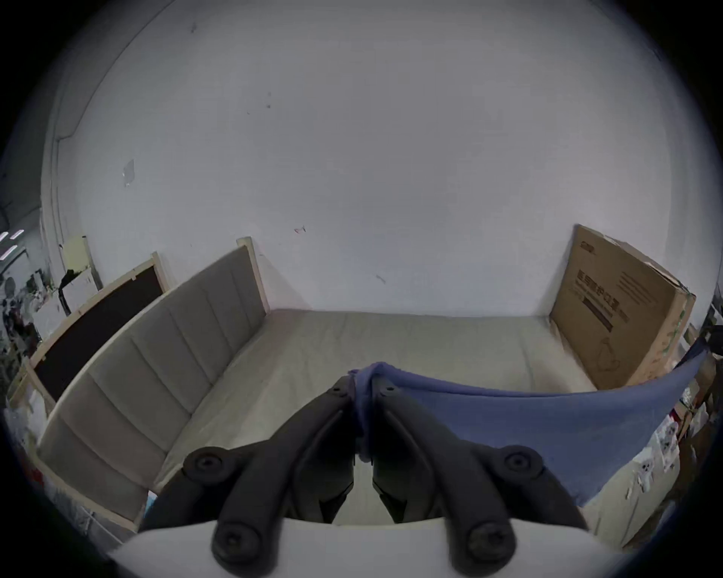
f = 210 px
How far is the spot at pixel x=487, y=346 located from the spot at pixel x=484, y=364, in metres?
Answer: Roughly 0.106 m.
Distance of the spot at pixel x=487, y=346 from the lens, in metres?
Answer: Roughly 0.735 m.
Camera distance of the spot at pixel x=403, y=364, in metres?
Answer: Roughly 0.699 m.
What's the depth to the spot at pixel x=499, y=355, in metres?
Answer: Roughly 0.680 m.
